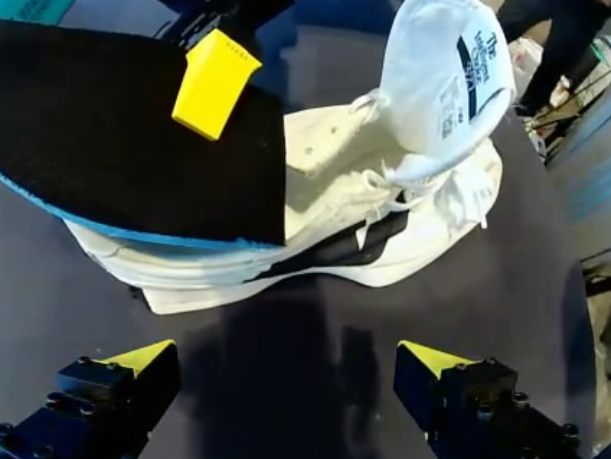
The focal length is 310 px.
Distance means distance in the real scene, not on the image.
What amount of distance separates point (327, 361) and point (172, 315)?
0.364ft

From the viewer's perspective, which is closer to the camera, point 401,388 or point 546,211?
point 401,388

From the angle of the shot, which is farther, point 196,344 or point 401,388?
point 196,344

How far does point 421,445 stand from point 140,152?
0.249 meters

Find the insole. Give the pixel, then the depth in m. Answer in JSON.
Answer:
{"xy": [59, 117], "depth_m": 0.066}

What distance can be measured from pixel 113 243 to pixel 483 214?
209 mm

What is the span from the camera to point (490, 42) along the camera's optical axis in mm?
71

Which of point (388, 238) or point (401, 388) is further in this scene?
point (388, 238)

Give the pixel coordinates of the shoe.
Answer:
[408, 188]

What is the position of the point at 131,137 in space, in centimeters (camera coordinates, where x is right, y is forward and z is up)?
(-5.5, 8.4, 3.0)

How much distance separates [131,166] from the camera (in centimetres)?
8.2

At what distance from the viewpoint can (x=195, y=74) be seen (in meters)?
0.097

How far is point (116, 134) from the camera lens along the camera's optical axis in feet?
0.261

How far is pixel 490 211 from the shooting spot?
0.809ft

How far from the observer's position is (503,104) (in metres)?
0.071

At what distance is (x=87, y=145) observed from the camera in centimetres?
7.2

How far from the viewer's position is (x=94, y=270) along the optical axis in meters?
0.193

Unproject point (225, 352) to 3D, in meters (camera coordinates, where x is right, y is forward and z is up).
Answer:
(-0.052, 0.187, -0.082)
